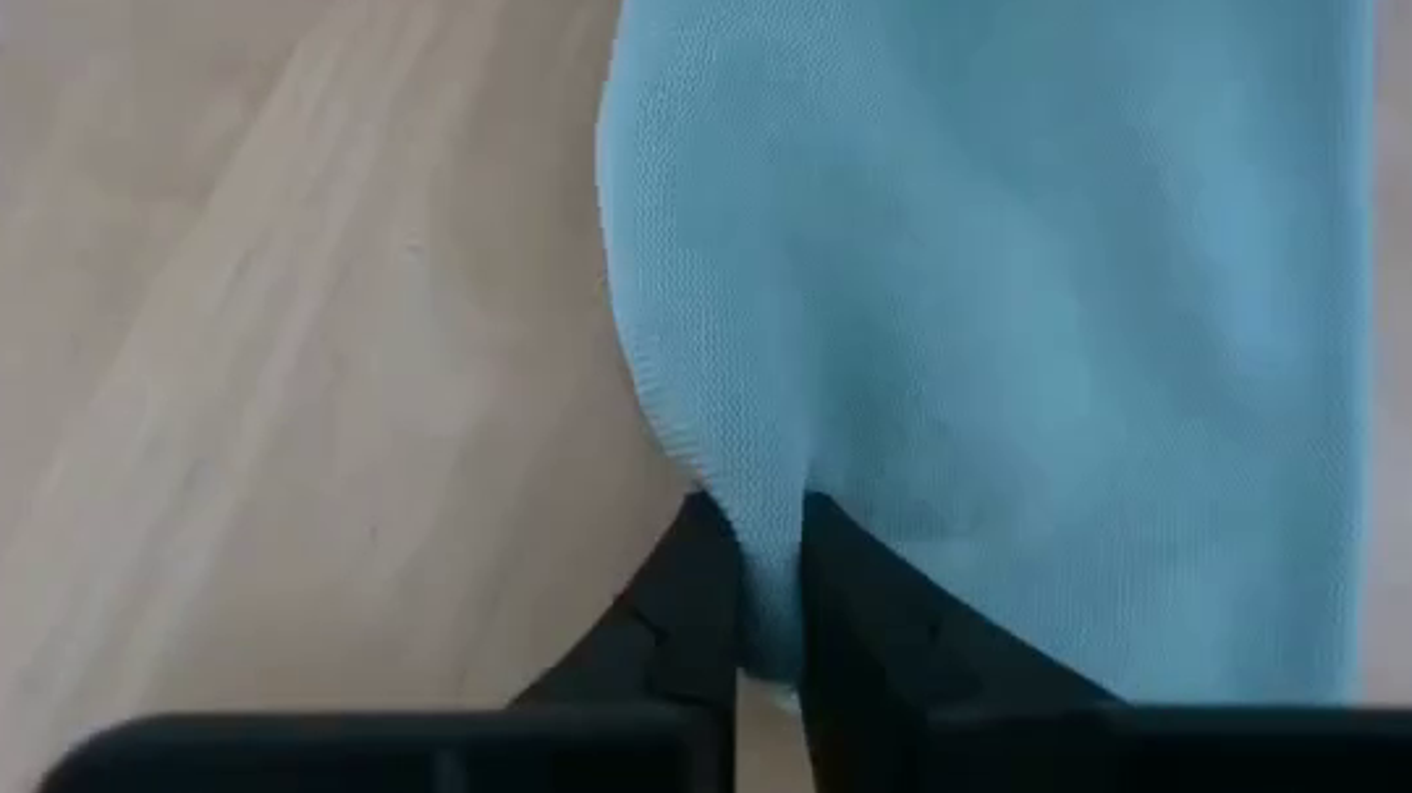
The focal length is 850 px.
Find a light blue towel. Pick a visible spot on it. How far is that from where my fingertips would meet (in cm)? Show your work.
Where the fingertips would meet: at (761, 540), depth ~ 11.0 cm
Light blue towel: at (986, 126), depth ~ 10.5 cm
Forward = object depth - fingertip depth = 10.5 - 11.0 = -0.5 cm
Right of the fingertips ~ 2.8 cm
Down from the fingertips ~ -5.2 cm
Total distance = sqrt(forward**2 + right**2 + down**2) = sqrt((-0.5)**2 + 2.8**2 + (-5.2)**2) = 5.9 cm
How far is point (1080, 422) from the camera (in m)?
0.100
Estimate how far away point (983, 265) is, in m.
0.102
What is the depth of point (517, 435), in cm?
9.5
